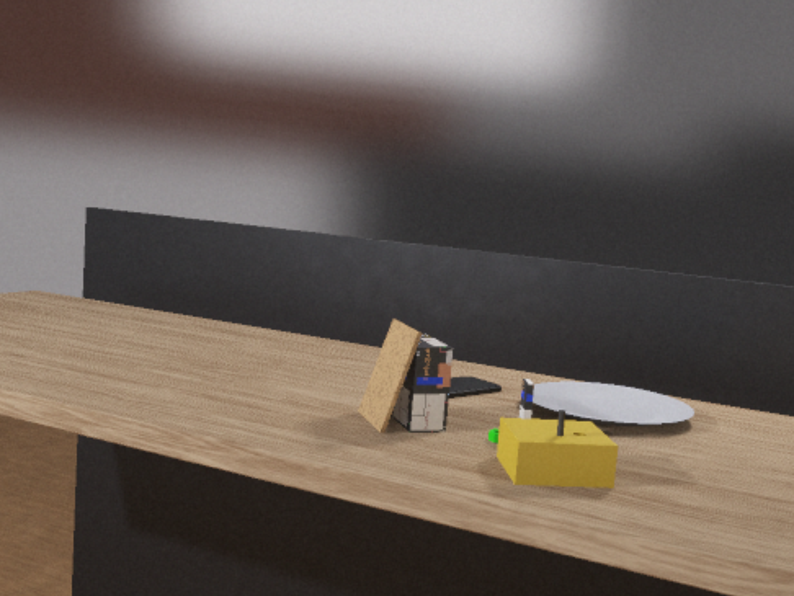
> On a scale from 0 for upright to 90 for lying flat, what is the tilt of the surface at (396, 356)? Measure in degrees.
17
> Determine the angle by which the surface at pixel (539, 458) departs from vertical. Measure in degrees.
0
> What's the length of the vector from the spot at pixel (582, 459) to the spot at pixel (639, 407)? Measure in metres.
0.353
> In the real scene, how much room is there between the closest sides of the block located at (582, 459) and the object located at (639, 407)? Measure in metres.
0.116
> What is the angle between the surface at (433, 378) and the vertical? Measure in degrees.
0
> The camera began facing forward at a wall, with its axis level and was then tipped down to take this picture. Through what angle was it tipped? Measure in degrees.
7
